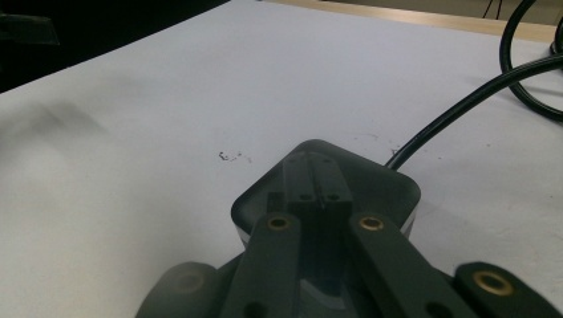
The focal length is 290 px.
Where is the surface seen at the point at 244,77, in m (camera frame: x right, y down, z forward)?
(-0.041, -0.092, 0.325)

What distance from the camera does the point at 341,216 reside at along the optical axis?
7.9 cm

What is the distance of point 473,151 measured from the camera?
196 mm

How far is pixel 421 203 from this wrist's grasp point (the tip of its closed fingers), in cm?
10.0

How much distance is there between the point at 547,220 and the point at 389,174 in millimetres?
110

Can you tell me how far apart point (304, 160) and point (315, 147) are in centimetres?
1.9

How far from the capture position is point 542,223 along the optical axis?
15.3cm

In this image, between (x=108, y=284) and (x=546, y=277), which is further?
(x=108, y=284)

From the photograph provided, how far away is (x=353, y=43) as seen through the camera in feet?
1.136

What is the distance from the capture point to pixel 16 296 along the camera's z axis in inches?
6.67

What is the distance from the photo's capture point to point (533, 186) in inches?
6.70

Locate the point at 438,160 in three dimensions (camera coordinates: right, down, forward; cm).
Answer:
(10.7, 0.2, 19.5)

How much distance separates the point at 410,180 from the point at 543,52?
0.274 meters

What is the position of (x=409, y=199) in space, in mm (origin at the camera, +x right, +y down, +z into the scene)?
(47, 15, 104)

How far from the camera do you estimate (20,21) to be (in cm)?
26.8

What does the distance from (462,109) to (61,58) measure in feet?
2.453

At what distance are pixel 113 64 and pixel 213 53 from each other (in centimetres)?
15.6

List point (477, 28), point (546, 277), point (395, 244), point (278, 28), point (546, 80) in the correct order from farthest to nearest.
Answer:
point (278, 28) → point (477, 28) → point (546, 80) → point (546, 277) → point (395, 244)

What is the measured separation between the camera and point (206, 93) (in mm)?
312

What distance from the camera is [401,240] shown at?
64 millimetres

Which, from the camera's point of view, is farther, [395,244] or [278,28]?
[278,28]

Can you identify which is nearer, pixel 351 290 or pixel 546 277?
pixel 351 290

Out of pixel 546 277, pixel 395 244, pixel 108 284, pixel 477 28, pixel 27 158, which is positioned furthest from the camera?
pixel 477 28

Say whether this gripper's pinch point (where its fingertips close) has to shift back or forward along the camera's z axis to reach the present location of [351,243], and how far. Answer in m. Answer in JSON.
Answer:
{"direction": "back", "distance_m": 0.044}

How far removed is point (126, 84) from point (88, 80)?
0.245 ft

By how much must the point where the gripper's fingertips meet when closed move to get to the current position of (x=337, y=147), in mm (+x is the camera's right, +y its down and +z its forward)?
(15, -11, 9)

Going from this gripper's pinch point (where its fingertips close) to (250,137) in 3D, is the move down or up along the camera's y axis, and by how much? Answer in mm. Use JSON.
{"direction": "up", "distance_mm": 25}
